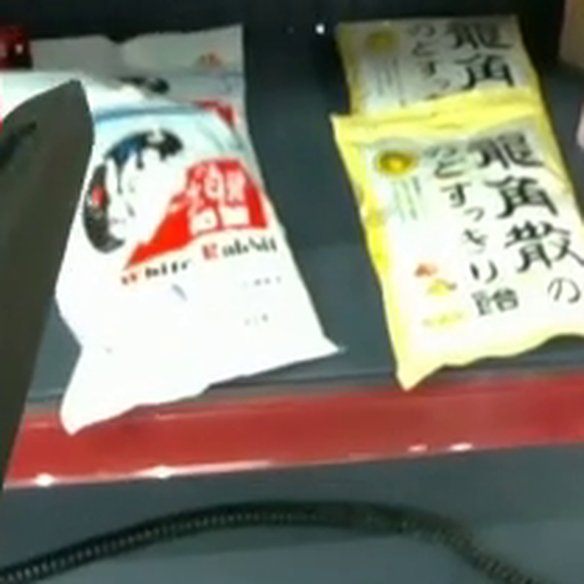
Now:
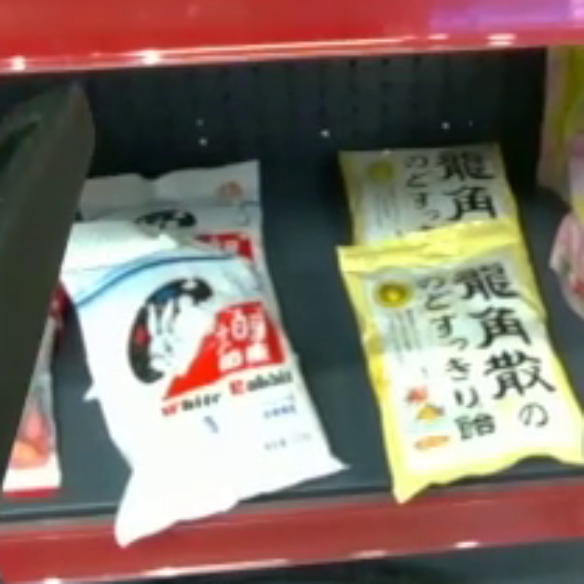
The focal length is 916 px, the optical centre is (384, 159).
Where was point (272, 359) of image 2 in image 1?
[253, 223]
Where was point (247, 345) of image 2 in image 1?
[223, 205]
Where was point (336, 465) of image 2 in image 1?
[329, 347]
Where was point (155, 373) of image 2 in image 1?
[114, 240]
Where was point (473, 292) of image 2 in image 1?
[490, 160]
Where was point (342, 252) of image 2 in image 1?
[337, 122]
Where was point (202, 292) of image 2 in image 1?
[171, 145]
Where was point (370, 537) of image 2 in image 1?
[369, 434]
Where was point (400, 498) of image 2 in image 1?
[406, 384]
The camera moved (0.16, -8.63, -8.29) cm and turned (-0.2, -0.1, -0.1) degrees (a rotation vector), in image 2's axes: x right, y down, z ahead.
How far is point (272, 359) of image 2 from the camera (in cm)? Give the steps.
In image 1: (253, 223)
Lens distortion: small
With the camera's turn undone = (253, 223) rotated by (0.2, 0.1, 0.1) degrees = (255, 220)
Disparity in y = 220 - 359 = -139 px
Pixels from centre = 220 - 159 = 61 px
Depth = (focal length * move down - pixels from centre * move ahead) / disparity = (916 * (-8.63) - 61 * (-8.29)) / (-139) = (-7905.08 - (-505.69)) / (-139) = -7399.39 / (-139) = 53.2 cm
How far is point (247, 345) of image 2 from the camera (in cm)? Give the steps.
In image 1: (223, 205)
Lens distortion: small
With the camera's turn undone = (223, 205) rotated by (0.2, 0.1, 0.1) degrees = (225, 202)
Disparity in y = 202 - 345 = -143 px
Pixels from centre = 202 - 159 = 43 px
Depth = (focal length * move down - pixels from centre * move ahead) / disparity = (916 * (-8.63) - 43 * (-8.29)) / (-143) = (-7905.08 - (-356.47)) / (-143) = -7548.61 / (-143) = 52.8 cm
